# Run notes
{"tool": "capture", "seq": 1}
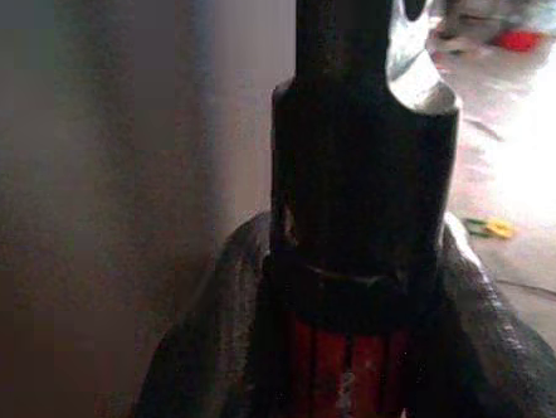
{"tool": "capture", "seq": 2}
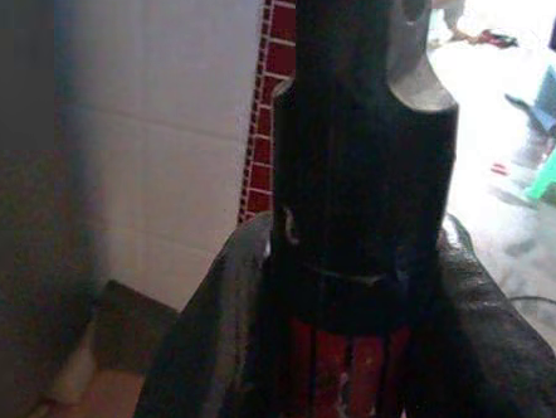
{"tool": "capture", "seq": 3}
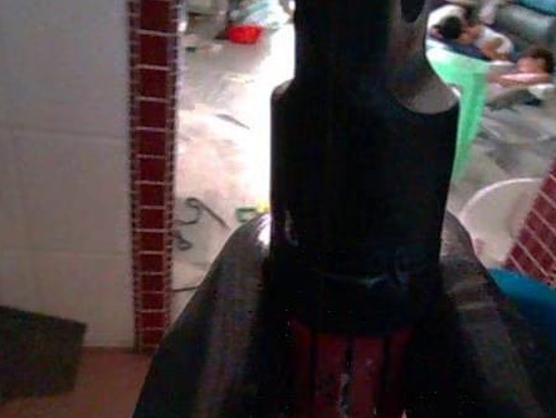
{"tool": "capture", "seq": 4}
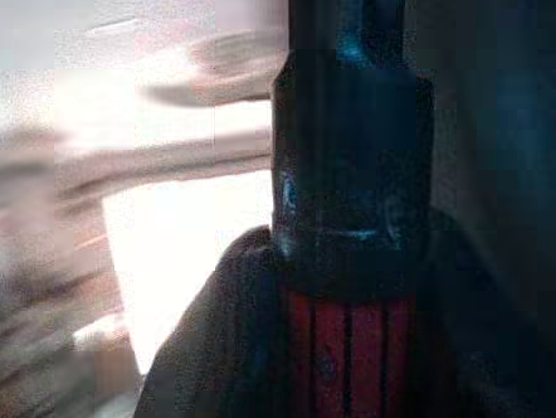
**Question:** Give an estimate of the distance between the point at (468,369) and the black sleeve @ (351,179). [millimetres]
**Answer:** 27mm

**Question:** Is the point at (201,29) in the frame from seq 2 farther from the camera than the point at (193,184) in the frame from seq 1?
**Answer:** no

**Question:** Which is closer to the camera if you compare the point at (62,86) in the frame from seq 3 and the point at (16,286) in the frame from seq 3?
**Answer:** the point at (62,86) in the frame from seq 3

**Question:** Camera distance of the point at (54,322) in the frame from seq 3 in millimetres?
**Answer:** 998mm

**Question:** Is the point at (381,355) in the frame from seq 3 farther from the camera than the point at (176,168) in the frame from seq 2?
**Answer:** no

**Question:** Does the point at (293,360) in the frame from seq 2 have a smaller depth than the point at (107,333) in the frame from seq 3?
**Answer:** yes

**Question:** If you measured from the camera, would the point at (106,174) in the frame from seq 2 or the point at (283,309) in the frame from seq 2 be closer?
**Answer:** the point at (283,309) in the frame from seq 2

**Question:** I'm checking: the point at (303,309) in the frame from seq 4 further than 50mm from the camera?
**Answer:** yes

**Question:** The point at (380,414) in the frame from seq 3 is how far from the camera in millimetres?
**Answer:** 75mm

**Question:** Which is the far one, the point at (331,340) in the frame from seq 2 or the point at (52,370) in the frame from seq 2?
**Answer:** the point at (52,370) in the frame from seq 2

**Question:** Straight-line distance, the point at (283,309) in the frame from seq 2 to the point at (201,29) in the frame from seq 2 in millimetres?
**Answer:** 710mm

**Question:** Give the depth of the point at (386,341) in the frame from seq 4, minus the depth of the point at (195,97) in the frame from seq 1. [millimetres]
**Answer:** -785mm

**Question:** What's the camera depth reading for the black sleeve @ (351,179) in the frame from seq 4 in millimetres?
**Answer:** 66mm

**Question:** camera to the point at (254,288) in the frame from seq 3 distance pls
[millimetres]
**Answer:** 67mm

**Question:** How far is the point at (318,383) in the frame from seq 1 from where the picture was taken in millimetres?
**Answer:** 73mm

